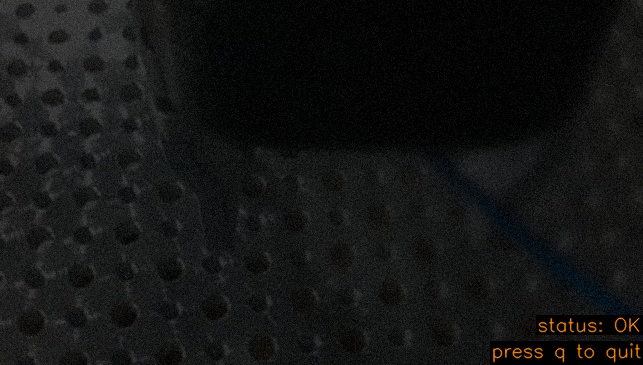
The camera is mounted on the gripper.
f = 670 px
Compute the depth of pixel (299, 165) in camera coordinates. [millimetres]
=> 237 mm
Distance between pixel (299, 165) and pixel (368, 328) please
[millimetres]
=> 62 mm
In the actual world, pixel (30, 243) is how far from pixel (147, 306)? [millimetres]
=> 47 mm
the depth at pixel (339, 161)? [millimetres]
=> 239 mm
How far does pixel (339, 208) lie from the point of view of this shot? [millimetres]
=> 230 mm
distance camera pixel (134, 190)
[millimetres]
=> 232 mm
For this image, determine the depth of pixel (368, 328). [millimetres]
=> 210 mm
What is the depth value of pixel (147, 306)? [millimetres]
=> 212 mm
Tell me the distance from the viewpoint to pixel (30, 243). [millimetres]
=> 222 mm
